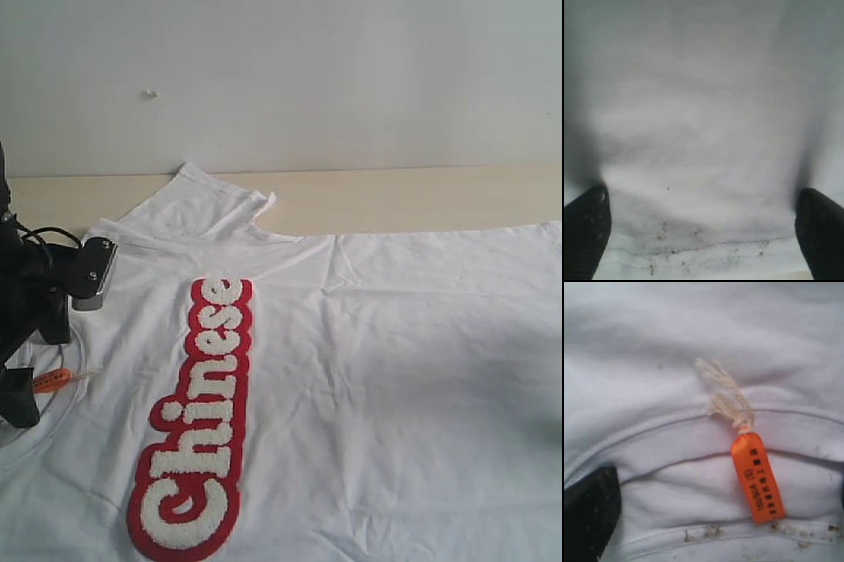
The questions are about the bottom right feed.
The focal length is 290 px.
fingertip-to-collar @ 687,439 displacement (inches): left 0.7, up 0.7, forward 0.3
